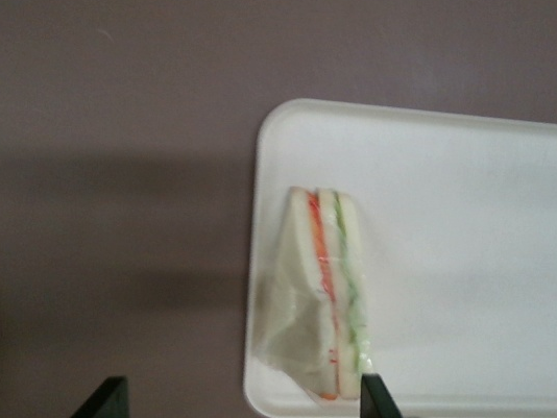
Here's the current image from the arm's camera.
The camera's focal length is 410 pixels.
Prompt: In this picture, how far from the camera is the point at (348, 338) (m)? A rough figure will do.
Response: About 0.25 meters.

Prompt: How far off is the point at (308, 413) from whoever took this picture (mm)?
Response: About 348 millimeters.

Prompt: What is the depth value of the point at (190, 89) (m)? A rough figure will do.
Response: About 0.30 meters.

